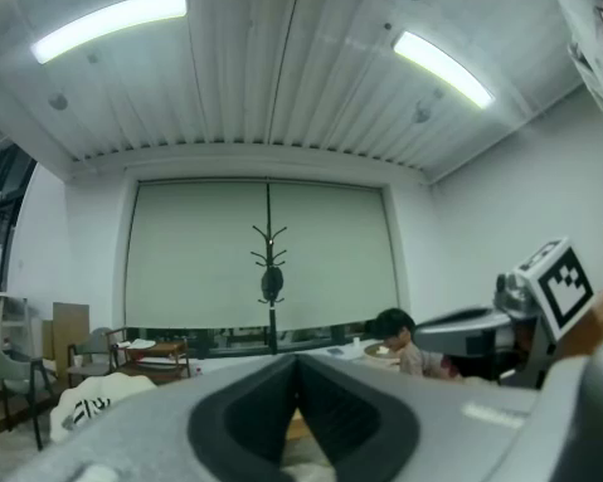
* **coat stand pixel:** (268, 273)
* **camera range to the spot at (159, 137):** 1.74 m.
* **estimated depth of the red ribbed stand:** Red ribbed stand not found.
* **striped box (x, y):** Striped box not found.
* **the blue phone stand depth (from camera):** Blue phone stand not visible.
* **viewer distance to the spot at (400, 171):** 2.72 m.
